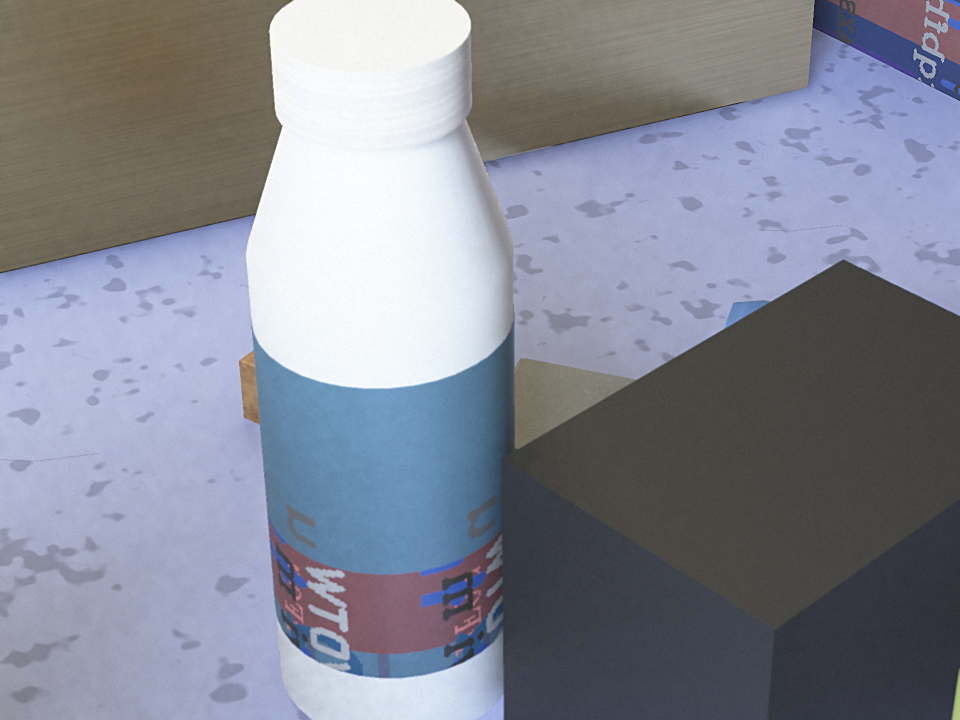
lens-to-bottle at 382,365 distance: 346 millimetres
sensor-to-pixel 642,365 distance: 485 millimetres
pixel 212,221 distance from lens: 529 millimetres
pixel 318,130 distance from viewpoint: 333 millimetres
